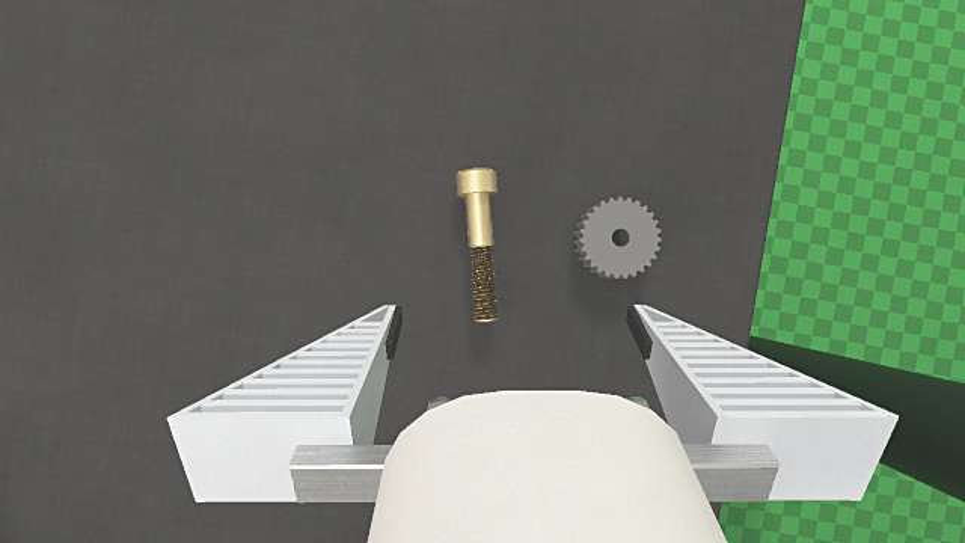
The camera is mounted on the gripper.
Input: At what distance from the camera does the bolt appear, in cm? Format: JSON
Output: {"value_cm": 19.7}
Input: how to center the jaws on the bolt? left or right, up or down, how much
In cm, please. Format: JSON Use signs: + is left and up.
Output: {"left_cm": 1.0, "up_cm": 0.5}
Input: How far apart sideways are the gripper tips and the gear, and in what direction, in cm? Format: JSON Count left as positive.
Output: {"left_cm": -4.6}
Input: Q: lateral offset of the spot at pixel (55, 492) from the end effector's fingertips. In cm, please. Format: JSON Positive means left.
Output: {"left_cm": 17.8}
Input: how far ahead of the gripper tips is the spot at pixel (35, 305) along its axis
In cm, please. Format: JSON
Output: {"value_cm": 4.5}
Input: From fingertips to the spot at pixel (614, 104), what's the distance, in cm? Format: JSON
Output: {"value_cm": 10.5}
Input: Quick one: lateral offset from the jaws to the spot at pixel (35, 305), in cm? Format: JSON Positive means left.
Output: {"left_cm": 18.5}
Input: Please report the up or down distance, in the wrist camera image, between the gripper's pointing line and the gear. In cm, please. Format: JSON Count up as positive.
Output: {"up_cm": 0.6}
